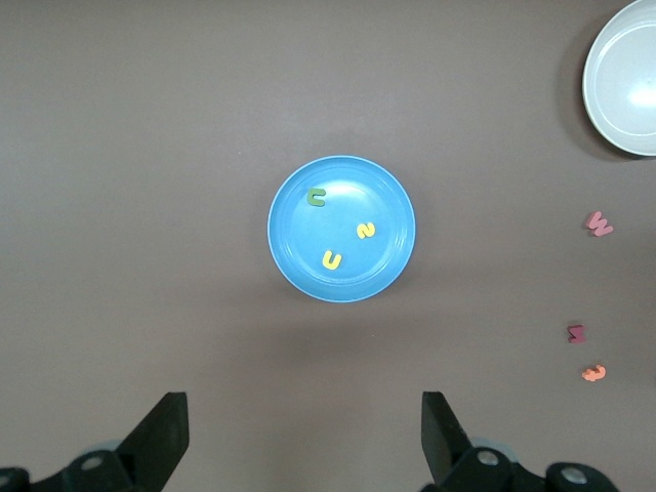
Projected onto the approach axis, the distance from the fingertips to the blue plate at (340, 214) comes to thirty-nine centimetres.
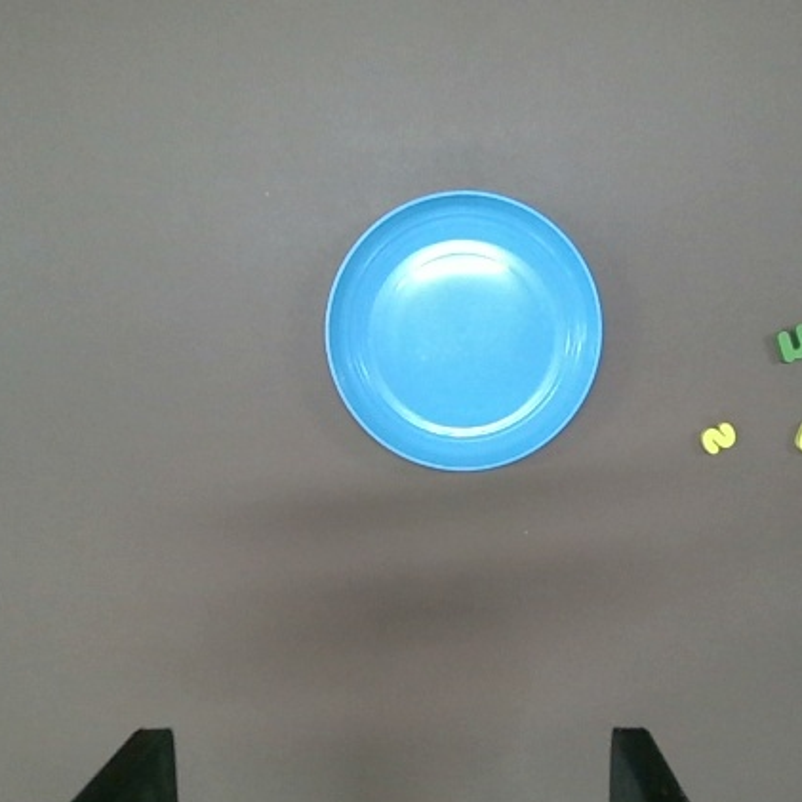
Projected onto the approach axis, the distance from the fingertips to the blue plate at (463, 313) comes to thirty-nine centimetres.
